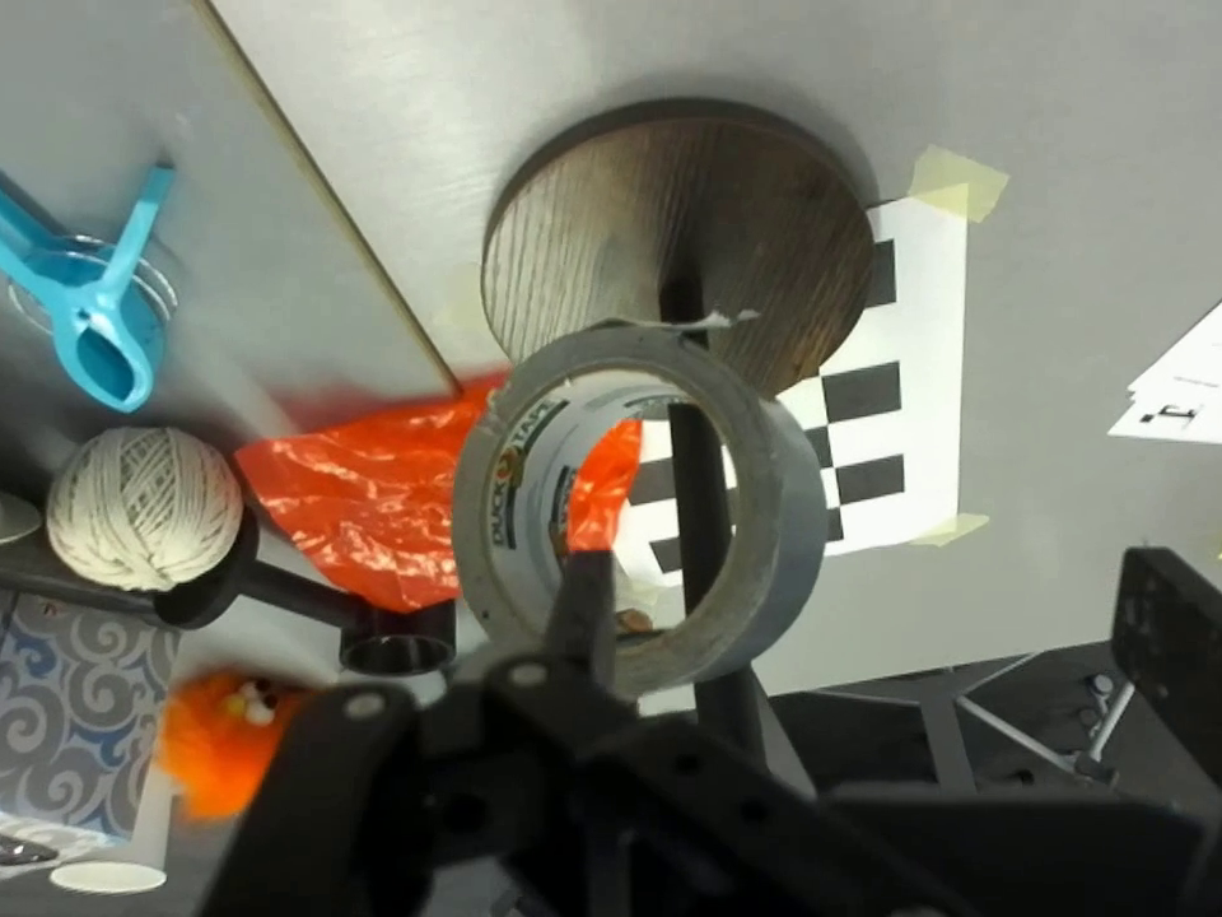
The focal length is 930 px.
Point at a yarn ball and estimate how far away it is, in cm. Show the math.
Pixel: (143, 513)
Opposite edges: (144, 428), (144, 590)
Apparent size = 590 − 428 = 162 px
Real size ≈ 7.7 cm
Distance = focal length × real size / apparent size = 930 × 7.7 / 162 = 44.2 cm
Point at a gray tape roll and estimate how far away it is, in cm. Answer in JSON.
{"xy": [611, 371], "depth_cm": 26.3}
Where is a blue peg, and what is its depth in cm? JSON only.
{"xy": [102, 320], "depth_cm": 37.3}
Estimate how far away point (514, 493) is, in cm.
28.3
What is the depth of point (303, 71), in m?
0.331
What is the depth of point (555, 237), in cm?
37.8
